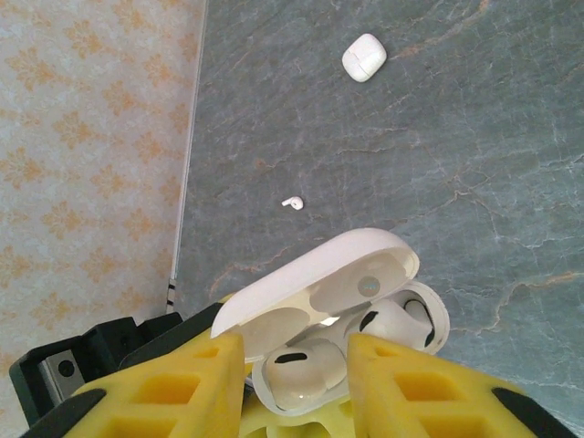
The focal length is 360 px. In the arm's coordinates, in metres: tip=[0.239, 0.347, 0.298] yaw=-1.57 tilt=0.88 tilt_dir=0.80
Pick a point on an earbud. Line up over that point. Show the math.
Earbud: at (303, 371)
Spot straight below the gripper: (304, 348)
Offset right in the picture ≈ 0.001 m
Offset up in the picture ≈ -0.006 m
Picture right, in the arm's axes = (cos(yaw), sin(yaw)) = (cos(-1.57), sin(-1.57)) = (0.001, -1.000)
Picture up, in the arm's axes = (-sin(yaw), cos(yaw)) = (1.000, 0.001)
Move = offset right × picture right + offset up × picture up = 0.001 × (0.001, -1.000) + (-0.006) × (1.000, 0.001) = (-0.006, -0.001) m
Goal = tip + move = (0.239, 0.347) + (-0.006, -0.001) = (0.233, 0.346) m
Length of the move = √((-0.006)² + (-0.001)²) = 0.006 m
Lined up before moving (within 0.02 m)? 0.006 < 0.02, so yes
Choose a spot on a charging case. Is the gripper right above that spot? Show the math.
Charging case: at (366, 265)
Spot straight below the gripper: (304, 348)
Offset right in the picture ≈ 0.018 m
Offset up in the picture ≈ 0.022 m
Picture right, in the arm's axes = (cos(yaw), sin(yaw)) = (cos(-1.57), sin(-1.57)) = (0.001, -1.000)
Picture up, in the arm's axes = (-sin(yaw), cos(yaw)) = (1.000, 0.001)
Move = offset right × picture right + offset up × picture up = 0.018 × (0.001, -1.000) + 0.022 × (1.000, 0.001) = (0.022, -0.018) m
Goal = tip + move = (0.239, 0.347) + (0.022, -0.018) = (0.261, 0.329) m
Length of the move = √(0.022² + (-0.018)²) = 0.028 m
Lined up (within 0.02 m)? 0.028 ≥ 0.02, so no
